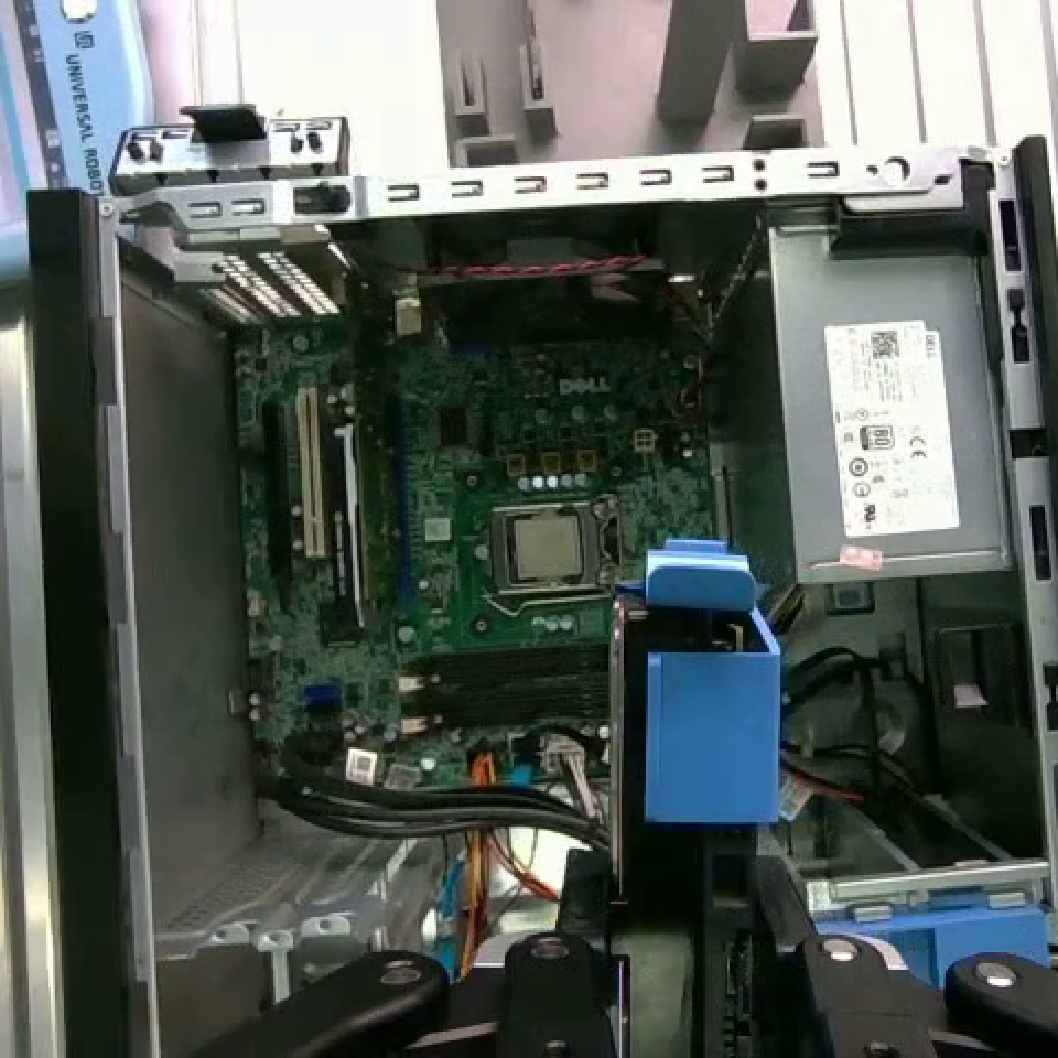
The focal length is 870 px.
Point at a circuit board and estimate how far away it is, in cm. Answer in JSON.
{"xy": [448, 501], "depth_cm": 45.1}
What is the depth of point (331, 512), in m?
0.381
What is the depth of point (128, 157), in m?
0.339
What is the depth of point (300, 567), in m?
0.444
